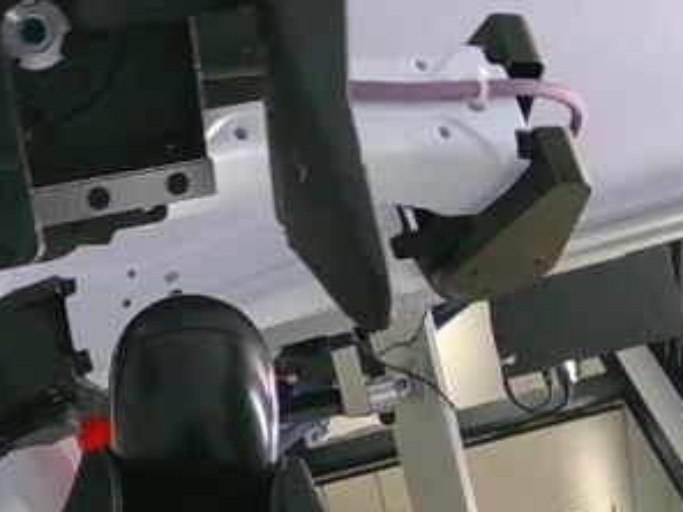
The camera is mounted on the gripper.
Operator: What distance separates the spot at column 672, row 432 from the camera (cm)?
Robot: The depth is 468.3 centimeters.
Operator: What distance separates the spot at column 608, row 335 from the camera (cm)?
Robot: The depth is 117.5 centimeters.
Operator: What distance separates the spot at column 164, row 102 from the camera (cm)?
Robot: The depth is 24.8 centimeters.
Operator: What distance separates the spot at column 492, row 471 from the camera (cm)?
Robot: The depth is 488.6 centimeters.
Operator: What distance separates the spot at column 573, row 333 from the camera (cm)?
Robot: The depth is 117.4 centimeters.
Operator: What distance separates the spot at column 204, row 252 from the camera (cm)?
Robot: The depth is 56.5 centimeters.
